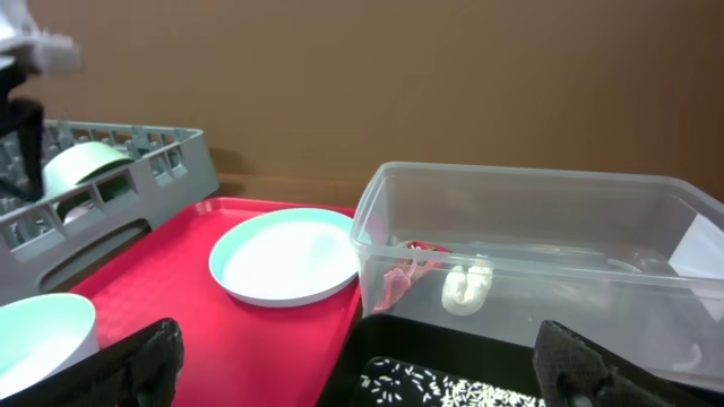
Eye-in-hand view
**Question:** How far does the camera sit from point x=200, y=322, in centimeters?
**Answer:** 35.3 centimeters

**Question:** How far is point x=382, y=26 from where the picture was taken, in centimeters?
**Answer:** 52.9 centimeters

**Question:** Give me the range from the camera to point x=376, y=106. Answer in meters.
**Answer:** 0.585 meters

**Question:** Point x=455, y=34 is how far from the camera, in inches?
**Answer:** 20.1 inches

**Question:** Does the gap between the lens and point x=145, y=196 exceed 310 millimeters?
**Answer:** Yep

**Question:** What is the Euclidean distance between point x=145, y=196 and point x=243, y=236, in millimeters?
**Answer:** 156 millimeters

